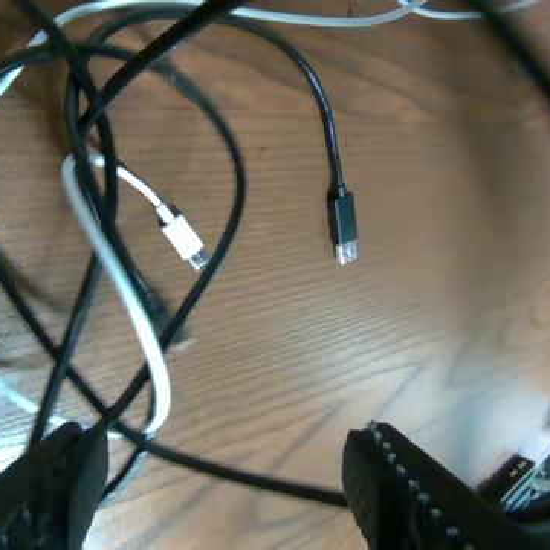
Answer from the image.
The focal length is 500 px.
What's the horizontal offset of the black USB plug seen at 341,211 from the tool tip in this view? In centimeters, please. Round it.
Right 6 centimeters
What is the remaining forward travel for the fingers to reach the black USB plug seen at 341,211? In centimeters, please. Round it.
19 centimeters
